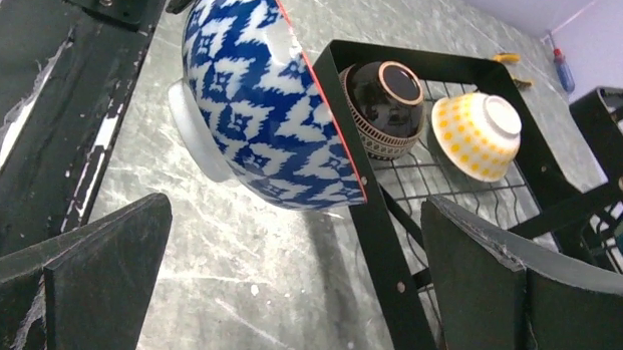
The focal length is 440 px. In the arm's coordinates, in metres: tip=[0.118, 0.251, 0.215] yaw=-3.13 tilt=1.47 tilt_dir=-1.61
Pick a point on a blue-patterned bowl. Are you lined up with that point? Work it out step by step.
Blue-patterned bowl: at (252, 83)
Going straight down, the gripper lands at: (170, 326)
Error right in the picture ~ -0.026 m, ignoring height (the point only appears right of the landing spot because of the viewpoint)
Error up in the picture ~ 0.028 m
Picture right, in the arm's axes = (cos(yaw), sin(yaw)) = (cos(-3.13), sin(-3.13)) = (-1.000, -0.012)
Picture up, in the arm's axes = (-sin(yaw), cos(yaw)) = (0.012, -1.000)
Move = error right * picture right + error up * picture up = -0.026 * (-1.000, -0.012) + 0.028 * (0.012, -1.000) = (0.026, -0.028) m
Target = tip + move = (0.118, 0.251) + (0.026, -0.028) = (0.144, 0.223) m
Distance to move = sqrt(0.026**2 + (-0.028)**2) = 0.038 m
Lined up (within 0.02 m)? 0.038 >= 0.02, so no
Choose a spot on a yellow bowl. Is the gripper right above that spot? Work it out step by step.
Yellow bowl: at (477, 123)
Going straight down, the gripper lands at: (170, 326)
Error right in the picture ~ 0.286 m
Error up in the picture ~ 0.233 m
Picture right, in the arm's axes = (cos(yaw), sin(yaw)) = (cos(-3.13), sin(-3.13)) = (-1.000, -0.012)
Picture up, in the arm's axes = (-sin(yaw), cos(yaw)) = (0.012, -1.000)
Move = error right * picture right + error up * picture up = 0.286 * (-1.000, -0.012) + 0.233 * (0.012, -1.000) = (-0.283, -0.236) m
Target = tip + move = (0.118, 0.251) + (-0.283, -0.236) = (-0.165, 0.015) m
Distance to move = sqrt((-0.283)**2 + (-0.236)**2) = 0.368 m
Lined up (within 0.02 m)? 0.368 >= 0.02, so no
